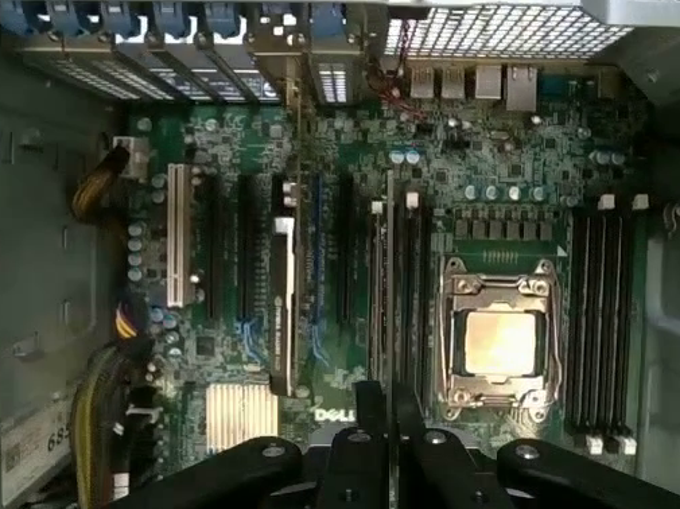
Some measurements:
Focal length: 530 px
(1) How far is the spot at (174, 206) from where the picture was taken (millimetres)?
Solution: 314 mm
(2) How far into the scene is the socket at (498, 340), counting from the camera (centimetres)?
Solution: 32.5 cm
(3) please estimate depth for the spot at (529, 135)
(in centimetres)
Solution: 32.0 cm
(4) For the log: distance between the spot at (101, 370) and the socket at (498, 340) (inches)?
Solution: 8.7 in
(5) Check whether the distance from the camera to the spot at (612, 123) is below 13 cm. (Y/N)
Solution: N
